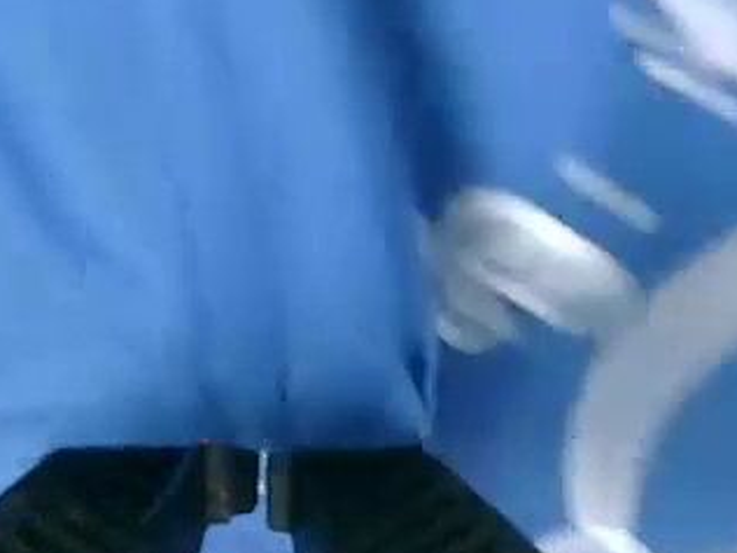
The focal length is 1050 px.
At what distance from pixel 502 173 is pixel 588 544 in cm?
6.4

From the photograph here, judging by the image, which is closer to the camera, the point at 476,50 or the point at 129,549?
the point at 129,549

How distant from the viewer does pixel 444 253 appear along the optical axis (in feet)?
0.447

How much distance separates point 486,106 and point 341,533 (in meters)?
0.053

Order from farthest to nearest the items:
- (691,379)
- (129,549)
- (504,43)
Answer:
(691,379) → (504,43) → (129,549)

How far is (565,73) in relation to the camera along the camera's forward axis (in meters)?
0.124

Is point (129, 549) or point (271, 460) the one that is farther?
point (271, 460)

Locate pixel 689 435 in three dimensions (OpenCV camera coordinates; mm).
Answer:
(45, 22, 152)

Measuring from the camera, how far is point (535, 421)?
150 millimetres

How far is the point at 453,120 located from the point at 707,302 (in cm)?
4.3

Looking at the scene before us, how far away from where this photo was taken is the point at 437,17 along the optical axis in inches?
4.73

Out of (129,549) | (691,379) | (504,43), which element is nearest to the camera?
(129,549)

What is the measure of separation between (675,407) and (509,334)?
2.6 centimetres

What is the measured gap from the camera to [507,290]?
139 mm

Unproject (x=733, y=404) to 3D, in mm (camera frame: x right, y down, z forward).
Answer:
(50, 18, 149)

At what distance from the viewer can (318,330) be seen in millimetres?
126

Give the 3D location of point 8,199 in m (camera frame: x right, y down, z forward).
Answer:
(-0.044, -0.009, 0.125)

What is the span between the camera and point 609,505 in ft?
0.521

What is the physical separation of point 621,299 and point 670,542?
4.5 centimetres

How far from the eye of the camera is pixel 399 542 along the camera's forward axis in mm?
103

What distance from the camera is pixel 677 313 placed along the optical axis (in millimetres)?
141

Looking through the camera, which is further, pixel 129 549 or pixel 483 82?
pixel 483 82

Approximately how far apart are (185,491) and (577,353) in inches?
2.31
